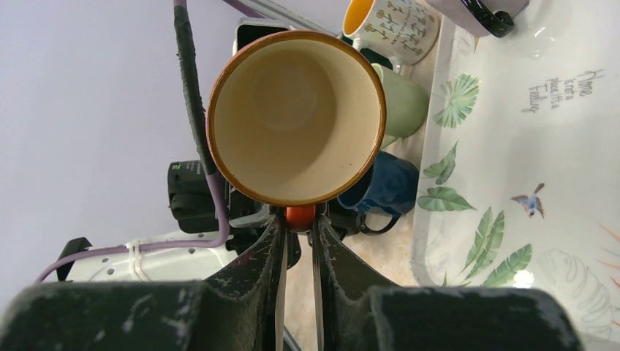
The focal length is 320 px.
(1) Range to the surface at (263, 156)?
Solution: Roughly 131 mm.
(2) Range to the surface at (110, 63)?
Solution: Roughly 690 mm.
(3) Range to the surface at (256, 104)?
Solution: Roughly 129 mm.
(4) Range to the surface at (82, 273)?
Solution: Roughly 331 mm.
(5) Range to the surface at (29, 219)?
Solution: Roughly 653 mm.
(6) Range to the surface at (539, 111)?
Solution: Roughly 299 mm.
